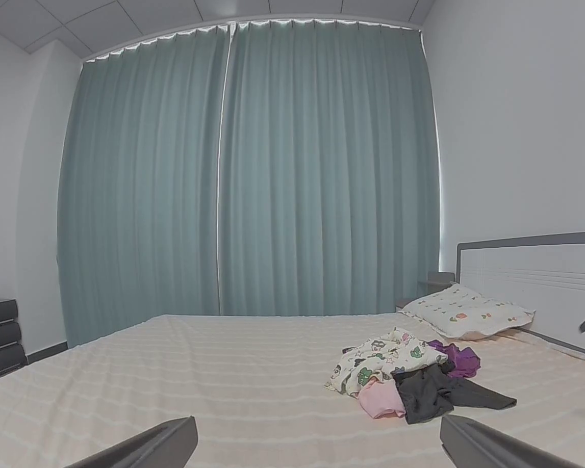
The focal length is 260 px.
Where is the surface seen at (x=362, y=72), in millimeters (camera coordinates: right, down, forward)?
(553, -1380, 2061)

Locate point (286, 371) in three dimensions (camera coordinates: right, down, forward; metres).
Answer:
(-0.023, 0.404, 0.713)

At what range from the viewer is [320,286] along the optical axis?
190.9 cm

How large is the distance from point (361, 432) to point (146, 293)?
205.1 centimetres

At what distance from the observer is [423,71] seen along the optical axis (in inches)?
79.89

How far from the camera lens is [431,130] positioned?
197.5 cm

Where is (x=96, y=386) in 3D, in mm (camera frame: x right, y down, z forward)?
(-563, 389, 559)

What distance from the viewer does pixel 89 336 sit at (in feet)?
6.435

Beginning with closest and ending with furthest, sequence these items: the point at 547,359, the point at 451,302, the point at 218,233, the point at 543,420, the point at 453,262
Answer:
the point at 543,420 < the point at 547,359 < the point at 451,302 < the point at 453,262 < the point at 218,233

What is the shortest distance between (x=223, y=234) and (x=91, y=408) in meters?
1.578

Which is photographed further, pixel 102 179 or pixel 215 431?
pixel 102 179

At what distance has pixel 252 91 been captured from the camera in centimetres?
208.0

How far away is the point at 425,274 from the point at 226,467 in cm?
197.1

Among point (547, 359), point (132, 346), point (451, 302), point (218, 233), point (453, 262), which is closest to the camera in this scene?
point (547, 359)

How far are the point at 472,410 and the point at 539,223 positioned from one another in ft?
3.160

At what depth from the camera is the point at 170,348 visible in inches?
35.99

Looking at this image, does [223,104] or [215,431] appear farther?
[223,104]

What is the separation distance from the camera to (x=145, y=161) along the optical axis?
206.4 cm

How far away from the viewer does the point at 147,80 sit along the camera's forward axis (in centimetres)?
214.7

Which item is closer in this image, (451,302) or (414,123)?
(451,302)

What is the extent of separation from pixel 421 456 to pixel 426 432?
0.079 m

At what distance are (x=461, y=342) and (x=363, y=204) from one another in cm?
127.0

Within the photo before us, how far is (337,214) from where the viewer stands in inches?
77.01
